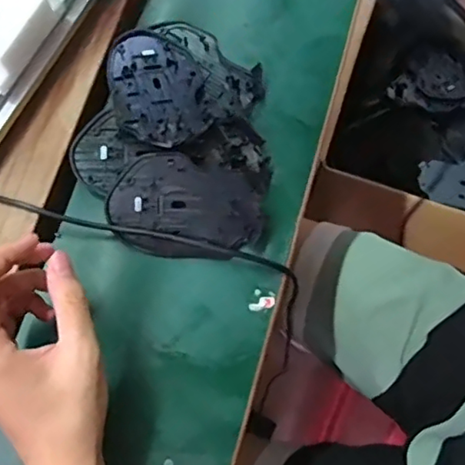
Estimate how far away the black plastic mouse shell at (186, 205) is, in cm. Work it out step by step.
Opposite edges: (105, 205), (263, 205)
Physical span ≈ 11.9 cm
Span in the image = 263 − 105 = 158 px
Focal length ≈ 580 px
Distance from the camera = focal length × physical span ÷ span in the image = 580 × 11.9 ÷ 158 = 43.7 cm
